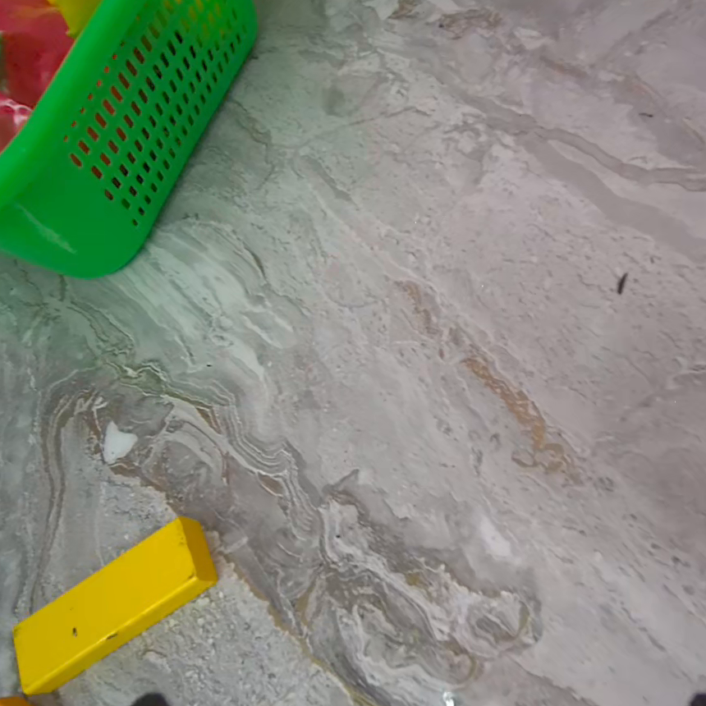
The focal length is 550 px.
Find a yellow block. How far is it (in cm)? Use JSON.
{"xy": [165, 571], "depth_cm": 23.8}
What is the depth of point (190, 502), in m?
0.263
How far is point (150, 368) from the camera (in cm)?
29.4
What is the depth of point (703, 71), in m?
0.267
